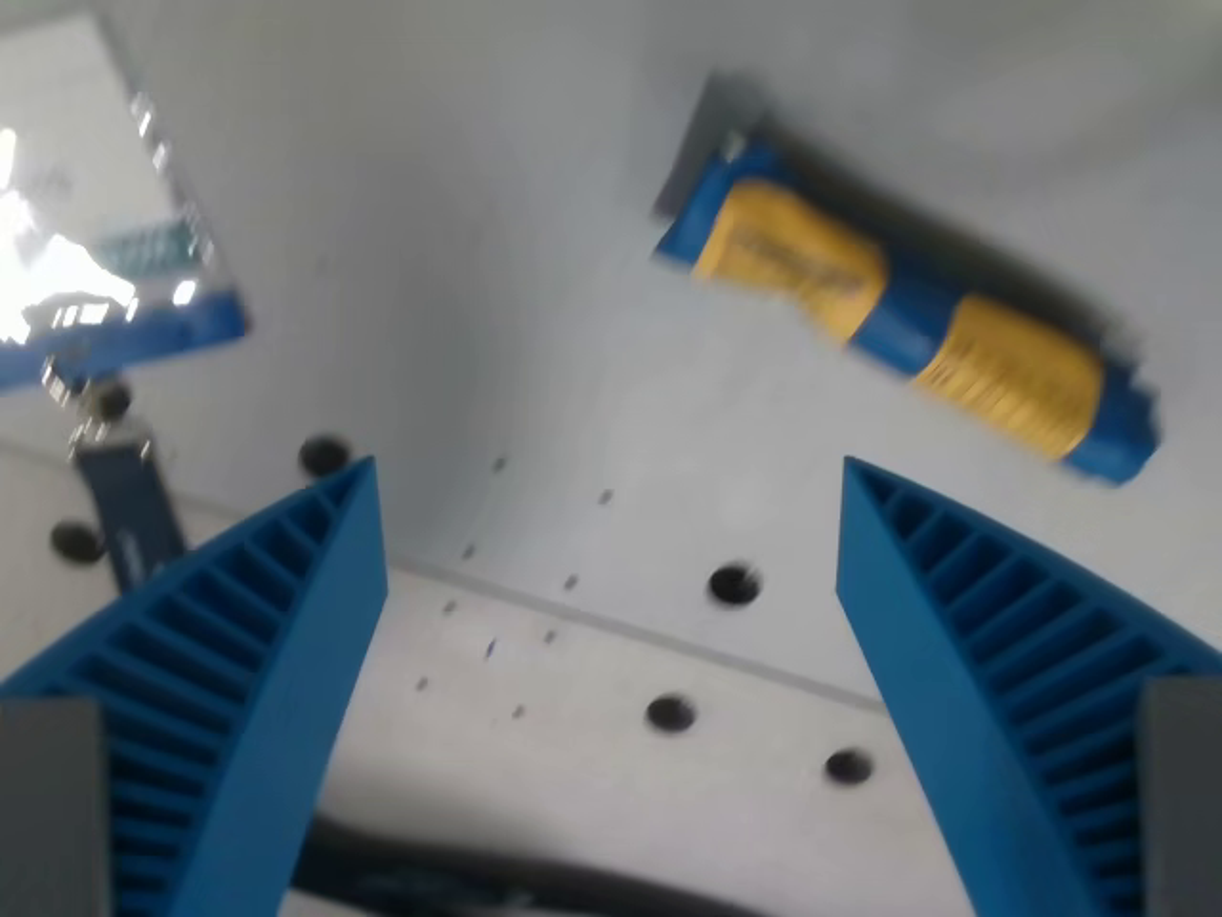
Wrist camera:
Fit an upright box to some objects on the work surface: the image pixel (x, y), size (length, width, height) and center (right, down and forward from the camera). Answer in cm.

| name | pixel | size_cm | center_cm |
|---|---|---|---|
| blue and yellow tool | [751, 218] | [15.6, 3.7, 3.4] | [8.6, -4.4, 32.6] |

